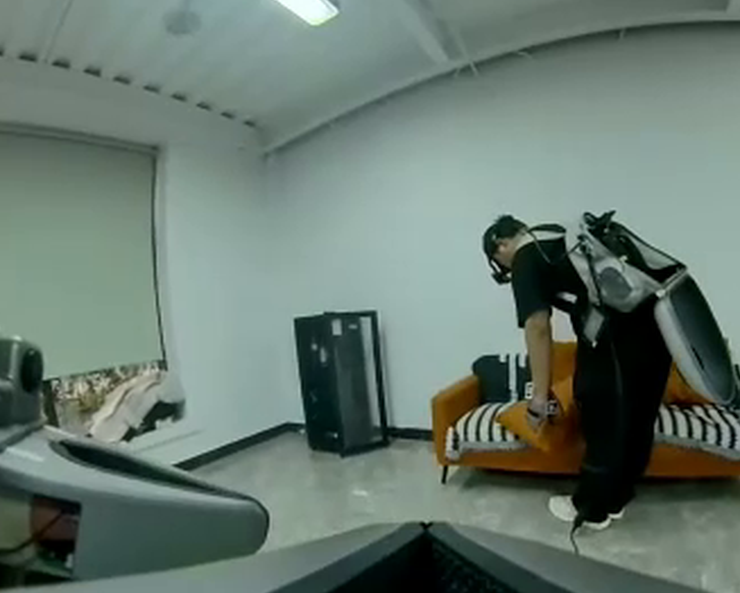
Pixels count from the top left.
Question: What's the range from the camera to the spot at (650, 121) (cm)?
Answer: 155.2 cm

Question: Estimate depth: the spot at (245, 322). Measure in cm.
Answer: 293.9 cm

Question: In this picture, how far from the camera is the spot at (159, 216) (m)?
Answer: 2.566 m

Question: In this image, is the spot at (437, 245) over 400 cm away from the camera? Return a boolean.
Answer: False

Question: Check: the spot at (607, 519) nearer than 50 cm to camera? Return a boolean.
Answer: False

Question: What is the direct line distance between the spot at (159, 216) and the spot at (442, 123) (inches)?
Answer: 86.8 in

